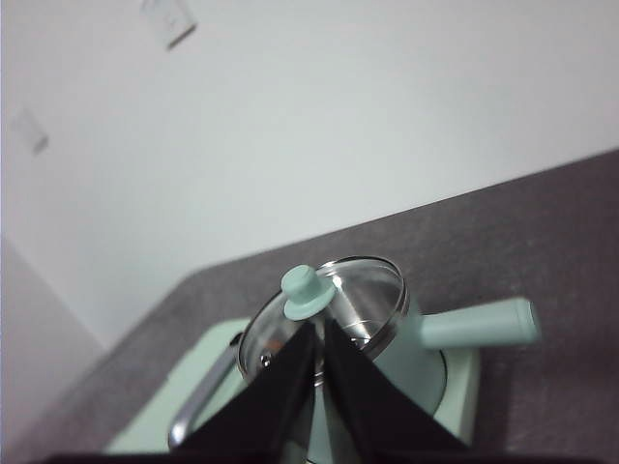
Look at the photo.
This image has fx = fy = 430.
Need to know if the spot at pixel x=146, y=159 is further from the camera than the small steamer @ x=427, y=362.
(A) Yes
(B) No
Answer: (A) Yes
